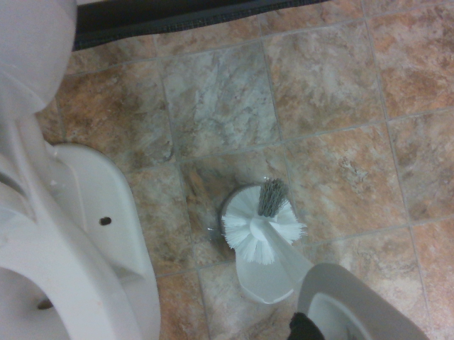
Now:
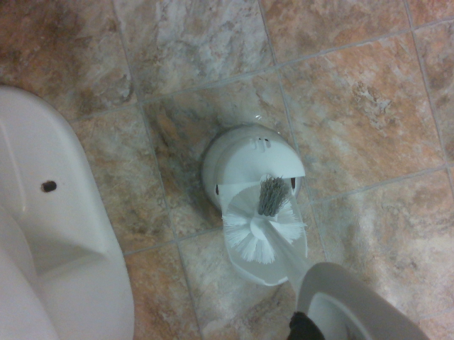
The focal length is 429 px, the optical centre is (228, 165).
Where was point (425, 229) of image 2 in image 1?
[391, 272]
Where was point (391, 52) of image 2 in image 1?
[369, 136]
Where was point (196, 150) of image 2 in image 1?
[217, 200]
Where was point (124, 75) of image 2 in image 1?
[168, 141]
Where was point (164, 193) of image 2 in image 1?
[191, 231]
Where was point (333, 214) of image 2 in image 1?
[319, 256]
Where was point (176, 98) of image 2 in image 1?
[205, 160]
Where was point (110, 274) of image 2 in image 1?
[146, 291]
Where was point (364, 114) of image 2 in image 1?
[347, 181]
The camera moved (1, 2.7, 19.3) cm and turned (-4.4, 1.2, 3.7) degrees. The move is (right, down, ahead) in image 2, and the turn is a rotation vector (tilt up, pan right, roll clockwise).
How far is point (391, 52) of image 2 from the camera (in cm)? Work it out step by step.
In image 1: (369, 136)
Lens distortion: small
Corrected for the turn = (369, 136) rotated by (4.4, -1.2, -3.7) degrees = (357, 94)
Parallax in y = 94 − 52 = 42 px
Pixels from centre = 94 − 165 = -71 px
Depth = (focal length × move down − pixels from centre × move ahead) / parallax = (429 × 2.7 − (-71) × 19.3) / 42 = (1158.3 − (-1370.3)) / 42 = 2528.6 / 42 = 60.2 cm
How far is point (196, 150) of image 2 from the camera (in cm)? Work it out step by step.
In image 1: (217, 200)
Lens distortion: small
Corrected for the turn = (217, 200) rotated by (4.4, -1.2, -3.7) degrees = (209, 168)
Parallax in y = 168 − 150 = 18 px
Pixels from centre = 168 − 165 = 3 px
Depth = (focal length × move down − pixels from centre × move ahead) / parallax = (429 × 2.7 − 3 × 19.3) / 18 = (1158.3 − 57.9) / 18 = 1100.4 / 18 = 61.1 cm
